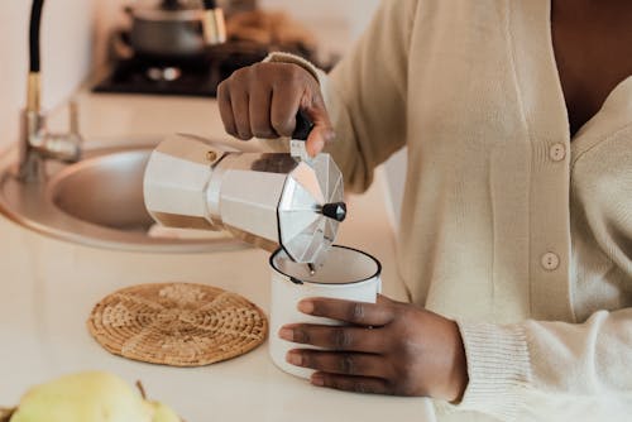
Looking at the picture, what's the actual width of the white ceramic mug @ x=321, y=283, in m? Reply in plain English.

The true width of the white ceramic mug @ x=321, y=283 is 0.082m.

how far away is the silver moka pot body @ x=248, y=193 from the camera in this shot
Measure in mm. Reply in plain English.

From where the picture was taken, the silver moka pot body @ x=248, y=193 is about 1228mm away.

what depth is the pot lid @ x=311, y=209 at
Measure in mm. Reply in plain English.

Along the camera's viewing axis, the pot lid @ x=311, y=209 is 1194mm out.

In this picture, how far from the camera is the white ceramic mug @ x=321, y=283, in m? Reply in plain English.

The camera is separated from the white ceramic mug @ x=321, y=283 by 1.233m.

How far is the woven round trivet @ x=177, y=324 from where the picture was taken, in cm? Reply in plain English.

Measured from the camera, the woven round trivet @ x=177, y=324 is 133.2cm away.

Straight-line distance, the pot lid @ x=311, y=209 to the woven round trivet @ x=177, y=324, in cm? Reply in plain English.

Taking depth into account, the pot lid @ x=311, y=209 and the woven round trivet @ x=177, y=324 are 21.1cm apart.

